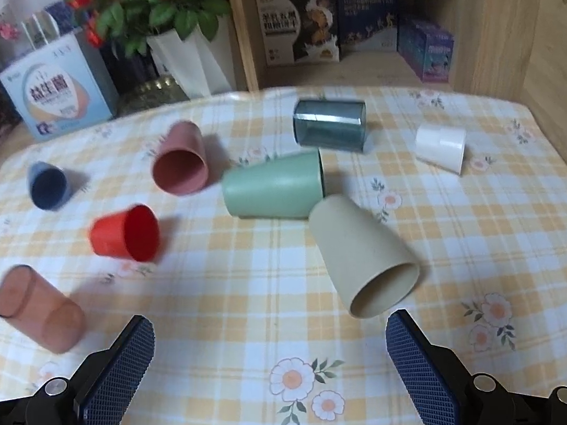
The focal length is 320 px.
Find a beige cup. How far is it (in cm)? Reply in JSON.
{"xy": [372, 268], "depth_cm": 23.0}
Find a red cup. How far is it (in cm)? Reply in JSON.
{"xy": [128, 233], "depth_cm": 31.3}
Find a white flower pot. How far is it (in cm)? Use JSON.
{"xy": [200, 66], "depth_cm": 48.9}
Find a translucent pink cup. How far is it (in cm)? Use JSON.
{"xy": [26, 302], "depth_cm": 23.1}
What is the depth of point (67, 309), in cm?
28.5
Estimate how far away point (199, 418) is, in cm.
23.7
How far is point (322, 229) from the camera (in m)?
0.29
